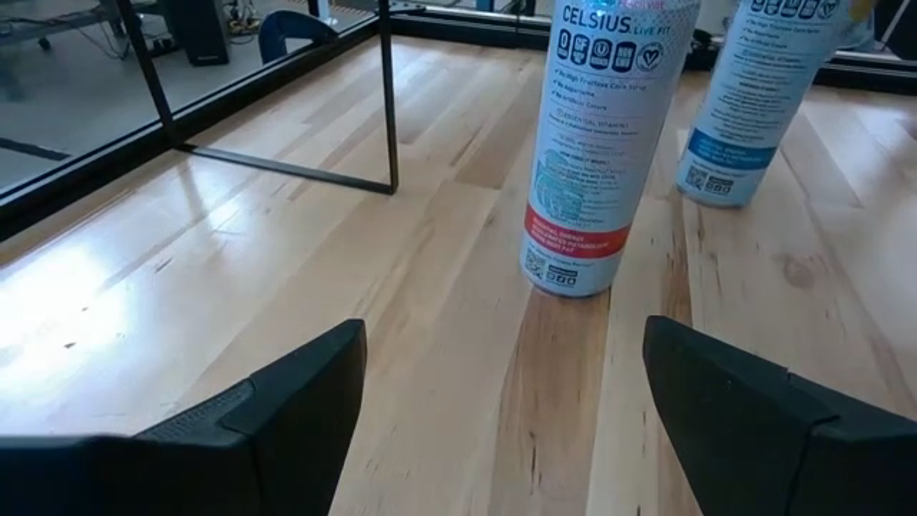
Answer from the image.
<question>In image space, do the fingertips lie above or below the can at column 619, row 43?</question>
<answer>below</answer>
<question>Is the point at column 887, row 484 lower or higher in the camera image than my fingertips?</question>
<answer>lower</answer>
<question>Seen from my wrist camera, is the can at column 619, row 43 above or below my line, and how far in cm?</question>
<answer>7.3 cm up</answer>
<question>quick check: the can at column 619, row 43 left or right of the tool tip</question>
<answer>right</answer>
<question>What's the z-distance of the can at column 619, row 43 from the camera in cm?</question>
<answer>17.3 cm</answer>
